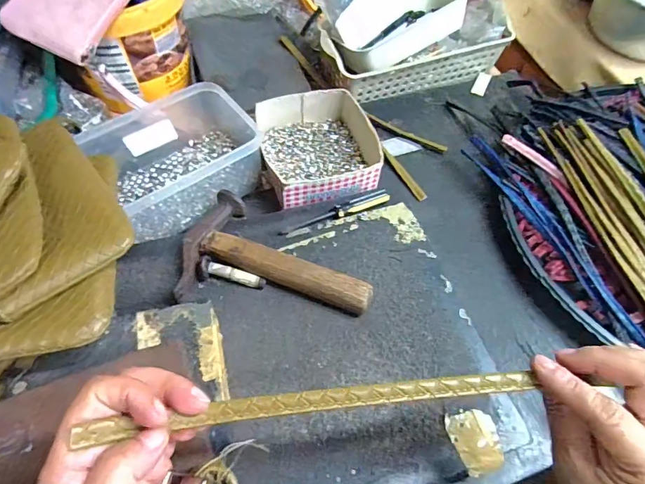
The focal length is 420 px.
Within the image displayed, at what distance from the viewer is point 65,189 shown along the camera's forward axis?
358mm

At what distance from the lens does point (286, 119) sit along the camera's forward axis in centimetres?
54.9

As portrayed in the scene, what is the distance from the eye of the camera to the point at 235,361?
38.9 cm

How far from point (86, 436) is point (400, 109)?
1.839 feet

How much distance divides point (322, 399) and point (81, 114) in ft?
1.64

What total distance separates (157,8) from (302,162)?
0.25 m

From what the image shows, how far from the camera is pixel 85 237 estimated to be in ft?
1.07

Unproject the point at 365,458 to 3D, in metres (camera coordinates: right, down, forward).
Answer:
(0.036, 0.182, 0.352)

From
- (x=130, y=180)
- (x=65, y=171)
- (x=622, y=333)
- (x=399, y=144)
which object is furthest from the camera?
(x=399, y=144)

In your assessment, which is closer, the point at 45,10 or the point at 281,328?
the point at 281,328

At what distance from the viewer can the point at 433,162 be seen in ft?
1.83

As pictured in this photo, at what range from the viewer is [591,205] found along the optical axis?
0.48 m

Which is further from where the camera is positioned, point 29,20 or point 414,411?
point 29,20

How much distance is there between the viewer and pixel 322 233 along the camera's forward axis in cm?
47.1

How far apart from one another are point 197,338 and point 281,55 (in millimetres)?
454

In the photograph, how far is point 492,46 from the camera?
629 millimetres

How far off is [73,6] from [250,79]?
0.732 feet

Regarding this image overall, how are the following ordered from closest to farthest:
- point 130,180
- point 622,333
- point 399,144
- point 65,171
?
point 65,171
point 622,333
point 130,180
point 399,144

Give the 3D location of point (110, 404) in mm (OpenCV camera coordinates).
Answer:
(-96, 73, 188)

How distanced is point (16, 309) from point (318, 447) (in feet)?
0.84

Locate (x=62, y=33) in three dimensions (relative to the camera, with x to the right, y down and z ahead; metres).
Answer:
(-0.286, -0.229, 0.459)

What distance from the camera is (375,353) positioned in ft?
1.32

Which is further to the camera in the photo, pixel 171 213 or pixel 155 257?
pixel 171 213
